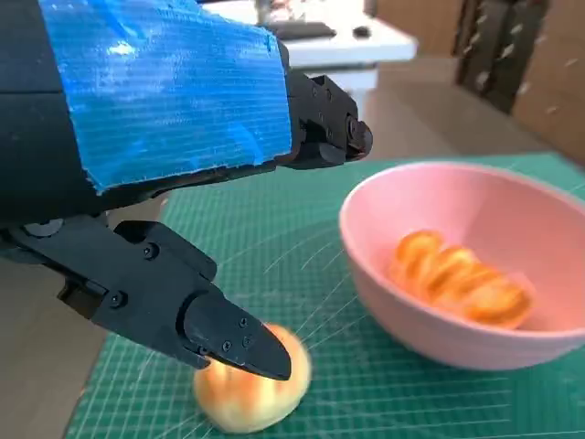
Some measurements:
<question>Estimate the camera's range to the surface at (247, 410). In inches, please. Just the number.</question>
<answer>8.4</answer>
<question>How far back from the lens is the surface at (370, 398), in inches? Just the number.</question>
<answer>10.0</answer>
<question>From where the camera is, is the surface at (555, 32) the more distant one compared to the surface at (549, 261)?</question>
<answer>yes</answer>
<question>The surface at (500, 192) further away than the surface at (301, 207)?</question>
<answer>no</answer>
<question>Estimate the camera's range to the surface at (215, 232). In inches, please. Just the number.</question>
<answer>16.2</answer>
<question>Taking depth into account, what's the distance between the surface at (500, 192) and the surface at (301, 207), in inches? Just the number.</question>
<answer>8.6</answer>
